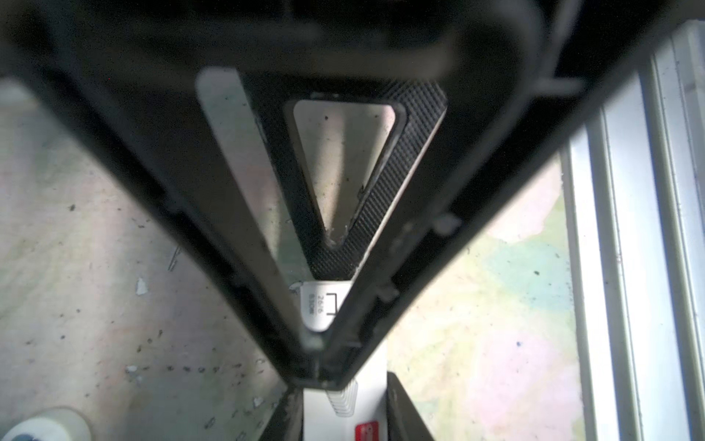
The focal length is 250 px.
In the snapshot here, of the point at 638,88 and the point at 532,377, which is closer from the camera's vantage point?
the point at 532,377

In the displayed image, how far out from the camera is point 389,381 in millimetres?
86

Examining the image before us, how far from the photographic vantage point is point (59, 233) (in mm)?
104

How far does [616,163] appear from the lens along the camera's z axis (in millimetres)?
117

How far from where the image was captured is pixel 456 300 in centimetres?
10.5

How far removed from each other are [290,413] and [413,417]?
1.39 inches

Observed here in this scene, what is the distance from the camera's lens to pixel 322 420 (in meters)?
0.081

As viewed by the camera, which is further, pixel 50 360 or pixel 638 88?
pixel 638 88

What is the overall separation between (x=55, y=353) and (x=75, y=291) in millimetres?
23

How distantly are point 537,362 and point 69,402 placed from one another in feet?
0.615

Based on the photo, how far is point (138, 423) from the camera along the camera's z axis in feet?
0.311

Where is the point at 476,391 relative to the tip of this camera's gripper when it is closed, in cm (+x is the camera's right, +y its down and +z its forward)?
(5.5, 0.6, 0.6)

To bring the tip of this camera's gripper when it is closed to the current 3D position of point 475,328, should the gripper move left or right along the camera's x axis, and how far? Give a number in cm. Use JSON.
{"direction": "right", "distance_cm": 5.6}

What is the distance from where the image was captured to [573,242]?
11.1 cm

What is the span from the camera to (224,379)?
98mm

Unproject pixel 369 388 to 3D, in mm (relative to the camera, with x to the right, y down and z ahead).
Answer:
(9, 45, 82)

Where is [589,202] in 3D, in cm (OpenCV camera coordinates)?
(11.3, -1.7, 11.4)

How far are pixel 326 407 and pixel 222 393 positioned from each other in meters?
0.045

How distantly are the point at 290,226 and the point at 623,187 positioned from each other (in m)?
0.154

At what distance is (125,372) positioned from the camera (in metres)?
0.097

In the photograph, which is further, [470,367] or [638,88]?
[638,88]

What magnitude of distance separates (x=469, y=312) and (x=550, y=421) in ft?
0.166

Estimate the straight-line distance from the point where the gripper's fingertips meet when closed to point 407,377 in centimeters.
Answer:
2.7

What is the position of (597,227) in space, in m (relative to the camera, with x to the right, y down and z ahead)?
(0.116, -0.006, 0.112)
